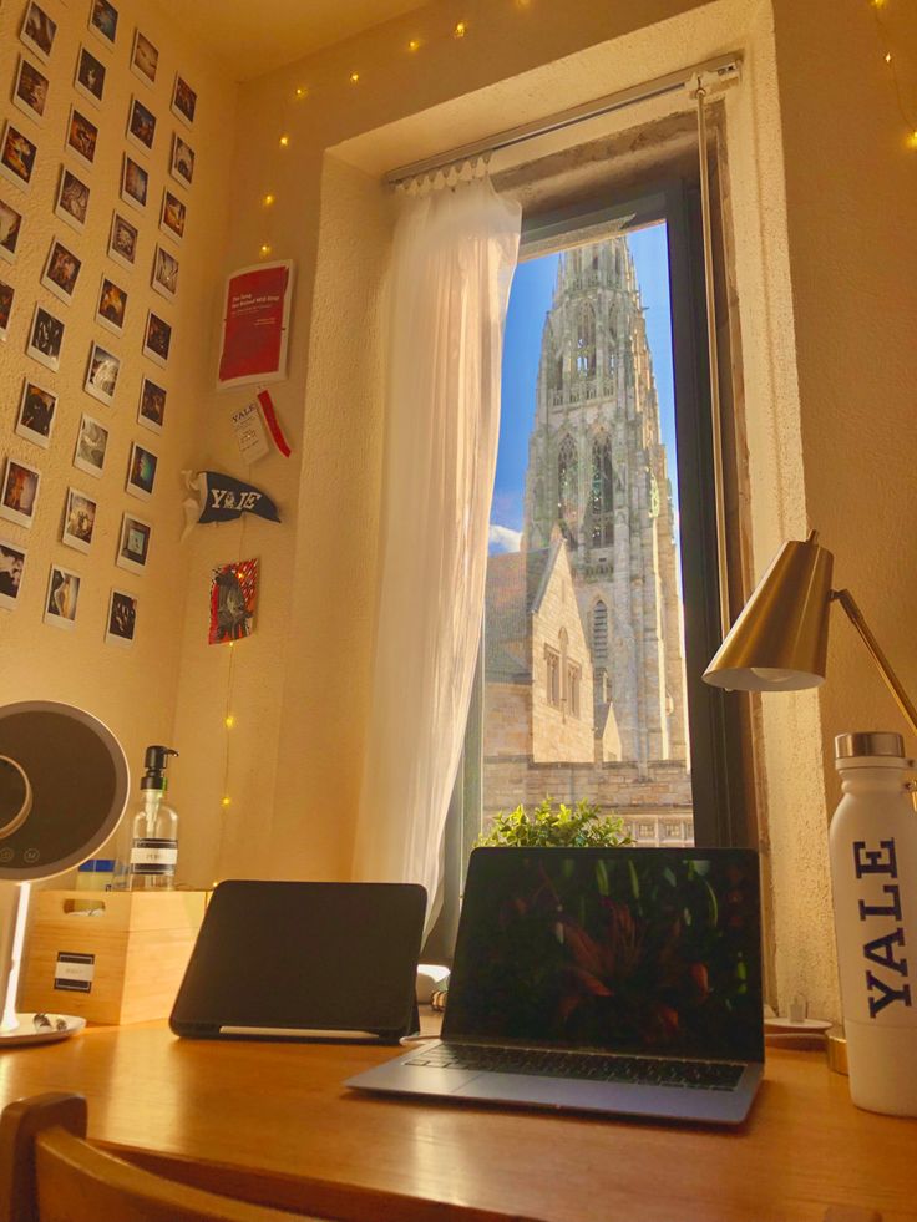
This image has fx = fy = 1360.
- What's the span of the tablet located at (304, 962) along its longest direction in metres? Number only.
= 0.23
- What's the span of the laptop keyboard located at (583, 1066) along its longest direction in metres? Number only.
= 0.27
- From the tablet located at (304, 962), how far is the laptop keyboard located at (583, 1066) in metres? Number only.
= 0.32
